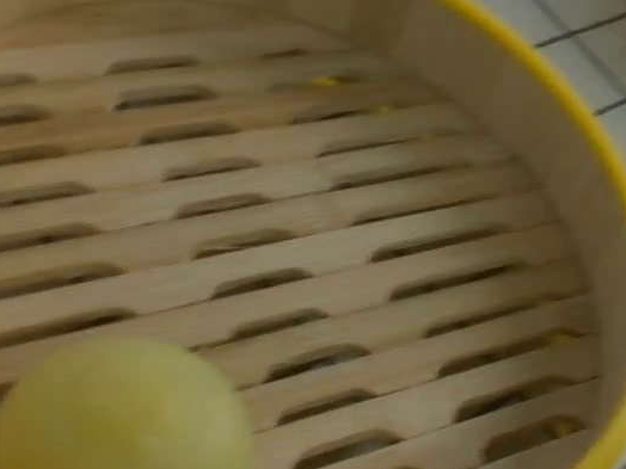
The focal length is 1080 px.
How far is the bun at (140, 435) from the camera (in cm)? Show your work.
Actual size ≈ 5.5 cm
Edge pixels: (5, 397), (252, 468)
Size in pixels = √((252 - 5)² + (468 - 397)²) = 257 px
Depth = focal length × actual size / size in pixels = 1080 × 5.5 / 257 = 23.1 cm
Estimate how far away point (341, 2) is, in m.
0.334
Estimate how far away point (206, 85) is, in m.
0.313
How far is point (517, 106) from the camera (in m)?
0.323
